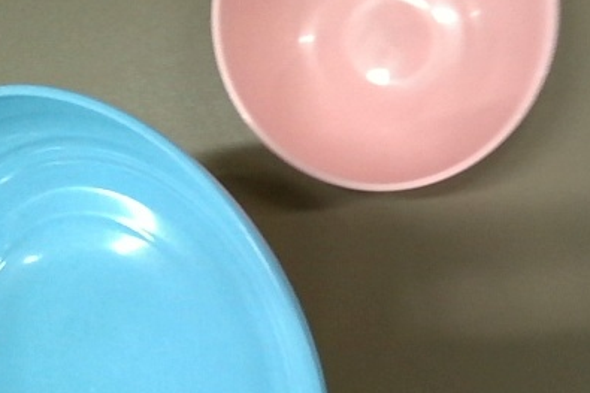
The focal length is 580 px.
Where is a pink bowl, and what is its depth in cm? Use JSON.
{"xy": [387, 6], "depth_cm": 26.6}
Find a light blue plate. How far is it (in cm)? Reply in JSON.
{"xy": [102, 345], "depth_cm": 18.5}
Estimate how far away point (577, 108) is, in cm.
27.6
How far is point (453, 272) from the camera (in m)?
0.291
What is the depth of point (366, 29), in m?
0.268
